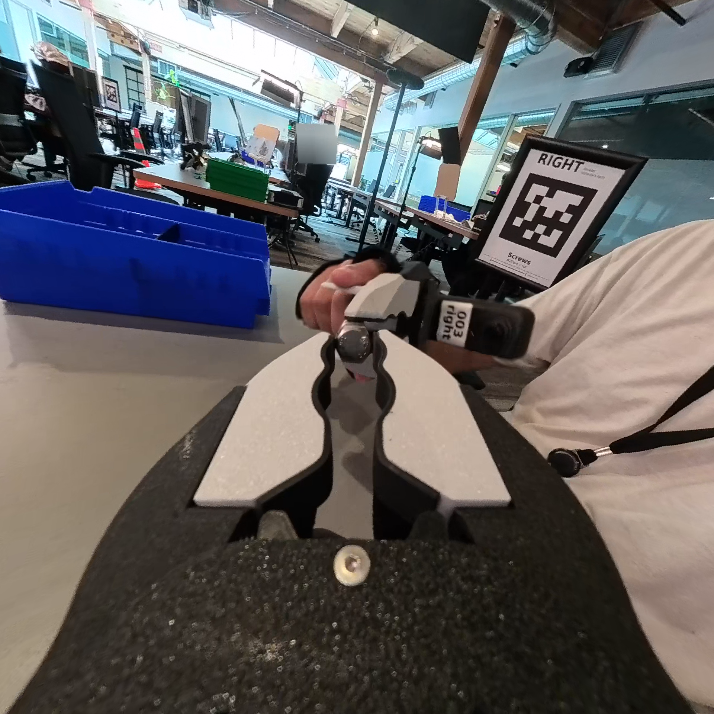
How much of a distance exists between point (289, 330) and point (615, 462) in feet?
1.41

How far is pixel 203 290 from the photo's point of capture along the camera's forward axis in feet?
1.21

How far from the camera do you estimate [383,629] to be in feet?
0.14

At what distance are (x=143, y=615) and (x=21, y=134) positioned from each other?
4.25 m

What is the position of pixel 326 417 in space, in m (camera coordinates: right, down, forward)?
(-0.009, 0.017, 0.084)

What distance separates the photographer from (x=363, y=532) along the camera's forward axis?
0.22 m

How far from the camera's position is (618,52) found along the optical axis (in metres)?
3.22

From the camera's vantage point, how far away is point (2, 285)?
32.1cm

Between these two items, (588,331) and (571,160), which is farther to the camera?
(571,160)

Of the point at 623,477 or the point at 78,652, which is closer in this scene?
the point at 78,652

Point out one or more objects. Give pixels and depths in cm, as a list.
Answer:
- black lanyard (637, 440): 31.2 cm
- blue bin (127, 266): 33.3 cm
- table (96, 405): 25.0 cm
- bolt (352, 343): 13.2 cm
- framed sign (552, 216): 71.9 cm

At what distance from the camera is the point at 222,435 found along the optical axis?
77 millimetres

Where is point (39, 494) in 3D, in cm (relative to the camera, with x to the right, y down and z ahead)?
(-19.7, 8.5, 18.6)

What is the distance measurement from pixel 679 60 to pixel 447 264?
9.245ft

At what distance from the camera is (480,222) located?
7.414ft

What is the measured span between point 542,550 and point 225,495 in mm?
63

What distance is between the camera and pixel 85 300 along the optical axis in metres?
0.35

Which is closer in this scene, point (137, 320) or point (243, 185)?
point (137, 320)
